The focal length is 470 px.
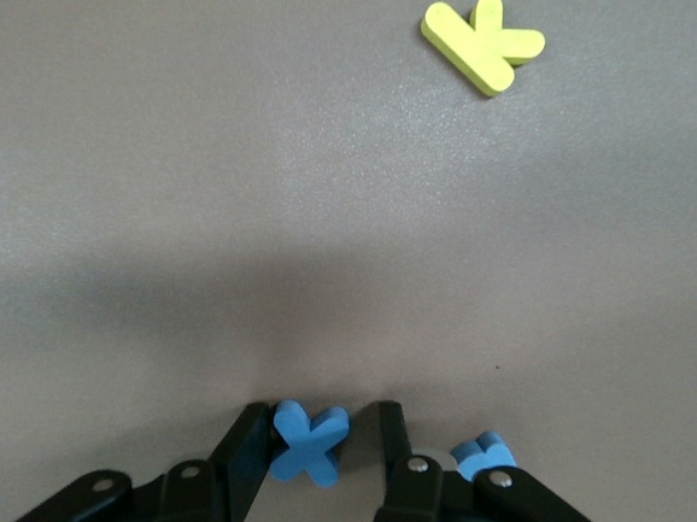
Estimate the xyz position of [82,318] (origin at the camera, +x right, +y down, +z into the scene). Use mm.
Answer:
(-85, 19, 149)

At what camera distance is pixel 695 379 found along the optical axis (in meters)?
0.157

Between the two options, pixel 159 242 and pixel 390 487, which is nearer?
pixel 390 487

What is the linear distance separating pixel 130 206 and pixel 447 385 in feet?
0.384

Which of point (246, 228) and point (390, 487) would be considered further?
point (246, 228)

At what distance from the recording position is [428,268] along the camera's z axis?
0.494 feet

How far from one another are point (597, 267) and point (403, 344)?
0.069 m

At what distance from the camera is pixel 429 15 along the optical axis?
136mm

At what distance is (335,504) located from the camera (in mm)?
158

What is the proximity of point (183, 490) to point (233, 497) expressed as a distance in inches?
0.60

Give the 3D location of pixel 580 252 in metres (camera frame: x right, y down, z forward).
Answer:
(0.076, -0.003, 0.152)

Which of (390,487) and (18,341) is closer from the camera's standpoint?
(390,487)

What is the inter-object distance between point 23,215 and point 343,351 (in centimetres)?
10.9

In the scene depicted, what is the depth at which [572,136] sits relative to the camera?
148 millimetres

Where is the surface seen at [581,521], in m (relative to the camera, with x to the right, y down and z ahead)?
(0.047, 0.053, 0.093)

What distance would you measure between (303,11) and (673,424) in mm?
184

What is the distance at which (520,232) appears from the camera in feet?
0.494

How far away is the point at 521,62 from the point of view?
142 mm

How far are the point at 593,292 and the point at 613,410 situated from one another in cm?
4.2

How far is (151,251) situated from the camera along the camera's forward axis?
148 mm

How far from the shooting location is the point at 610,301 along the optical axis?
15.4 centimetres
